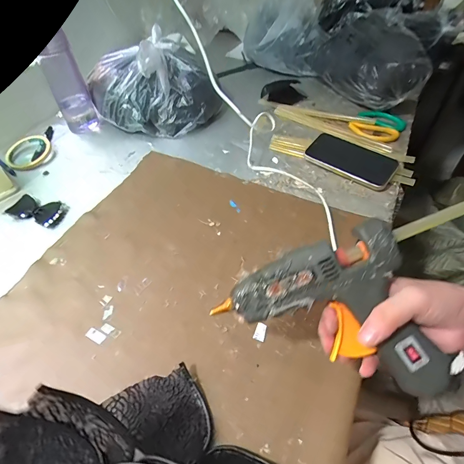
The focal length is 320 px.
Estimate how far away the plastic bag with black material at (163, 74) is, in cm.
69.1
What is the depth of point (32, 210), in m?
0.540
